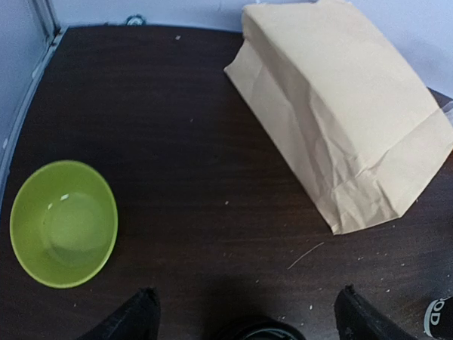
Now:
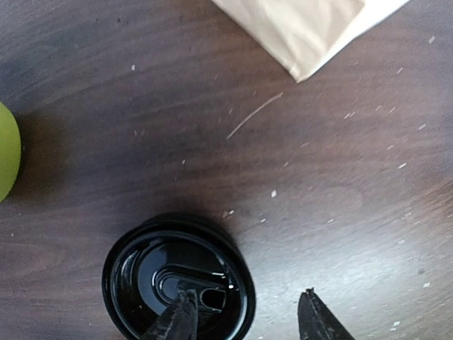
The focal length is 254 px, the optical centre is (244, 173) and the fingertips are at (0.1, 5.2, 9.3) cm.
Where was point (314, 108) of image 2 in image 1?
[341, 253]
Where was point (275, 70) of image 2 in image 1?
[321, 225]
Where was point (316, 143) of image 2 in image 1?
[339, 276]
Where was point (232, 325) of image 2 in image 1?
out of view
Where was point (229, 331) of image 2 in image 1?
out of view
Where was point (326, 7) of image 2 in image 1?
[375, 208]
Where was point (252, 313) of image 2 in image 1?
out of view
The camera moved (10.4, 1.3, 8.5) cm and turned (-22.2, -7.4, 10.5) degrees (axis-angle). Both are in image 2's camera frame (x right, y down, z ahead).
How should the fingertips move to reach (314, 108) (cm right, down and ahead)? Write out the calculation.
Same point in image 1: (341, 253)
Lens distortion: too large to triangulate
Depth ~ 19.3 cm
Right of the camera ~ 5.5 cm
Down from the camera ~ -5.2 cm
From the fingertips = (right, down, depth) - fingertips = (5.5, -5.2, 19.3) - (0.1, 5.2, 9.3) = (5.4, -10.4, 10.0) cm
Would the fingertips close on that exact spot? no
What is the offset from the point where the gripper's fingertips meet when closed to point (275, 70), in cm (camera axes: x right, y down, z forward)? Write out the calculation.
Same point in image 1: (321, 225)
Lens distortion: small
Without the rotation = (321, 225) rotated by (22.2, 7.4, -10.5) degrees = (359, 107)
Shift in x = 359 - 275 = 84 px
Pixels from centre = 359 - 244 = 115 px
Depth = (focal length * move right - pixels from centre * move ahead) / shift = (254 * 10.4 - 115 * 8.5) / 84 = (2641.6 - 977.5) / 84 = 1664.1 / 84 = 19.8 cm
Right of the camera ~ 2.5 cm
Down from the camera ~ -8.5 cm
From the fingertips = (right, down, depth) - fingertips = (2.5, -8.5, 19.8) - (0.1, 5.2, 9.3) = (2.4, -13.7, 10.5) cm
Would the fingertips close on that exact spot? no
